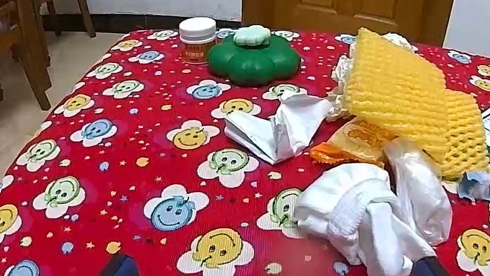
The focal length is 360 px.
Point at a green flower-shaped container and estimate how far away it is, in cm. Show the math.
Pixel: (264, 63)
Edges: (207, 61), (300, 60)
Size in pixels = sqrt((300 - 207)**2 + (61 - 60)**2) = 93 px
Actual size ~ 9.3 cm
Distance from the camera = focal length * actual size / size in pixels = 360 * 9.3 / 93 = 36.0 cm
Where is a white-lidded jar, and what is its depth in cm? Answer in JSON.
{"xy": [196, 32], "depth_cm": 35.2}
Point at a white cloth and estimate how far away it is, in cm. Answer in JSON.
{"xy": [351, 208], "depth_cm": 17.4}
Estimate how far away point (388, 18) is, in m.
1.673
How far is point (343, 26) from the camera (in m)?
1.771
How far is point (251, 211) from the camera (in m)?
0.219
